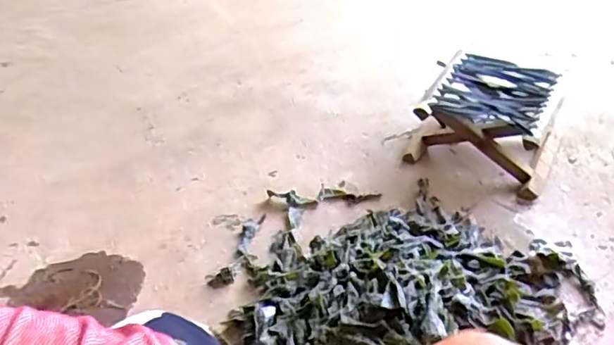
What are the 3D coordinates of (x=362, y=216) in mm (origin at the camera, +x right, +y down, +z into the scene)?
(97, 77, 963)

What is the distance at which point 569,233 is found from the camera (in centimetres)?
93.7

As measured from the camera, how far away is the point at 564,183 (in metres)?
1.045

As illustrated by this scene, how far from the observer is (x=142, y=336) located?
0.231 metres

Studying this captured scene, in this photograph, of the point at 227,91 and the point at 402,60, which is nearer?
the point at 227,91

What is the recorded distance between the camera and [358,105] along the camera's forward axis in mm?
1250

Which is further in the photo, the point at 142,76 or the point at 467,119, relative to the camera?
the point at 142,76

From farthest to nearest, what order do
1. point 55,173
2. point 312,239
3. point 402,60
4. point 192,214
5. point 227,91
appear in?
point 402,60 → point 227,91 → point 55,173 → point 192,214 → point 312,239

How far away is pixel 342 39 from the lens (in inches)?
61.13

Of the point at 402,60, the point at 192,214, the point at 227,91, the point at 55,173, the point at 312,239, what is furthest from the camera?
the point at 402,60

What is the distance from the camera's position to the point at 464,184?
1070 mm

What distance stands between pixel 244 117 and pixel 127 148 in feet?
0.809

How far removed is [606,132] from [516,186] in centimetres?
30.2

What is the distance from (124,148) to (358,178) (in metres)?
0.481

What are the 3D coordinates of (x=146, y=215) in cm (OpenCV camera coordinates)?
(-29.1, 7.8, 100.3)

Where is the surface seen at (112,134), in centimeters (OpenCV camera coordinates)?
(-40.6, -8.0, 115.5)

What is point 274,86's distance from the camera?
1274mm

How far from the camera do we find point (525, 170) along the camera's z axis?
103.6 centimetres

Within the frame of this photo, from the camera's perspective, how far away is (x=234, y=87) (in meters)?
1.329

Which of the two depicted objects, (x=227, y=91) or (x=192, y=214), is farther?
(x=227, y=91)

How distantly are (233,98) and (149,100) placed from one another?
0.202 metres

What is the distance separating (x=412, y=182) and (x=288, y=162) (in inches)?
9.66

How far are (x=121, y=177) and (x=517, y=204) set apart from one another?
0.754m
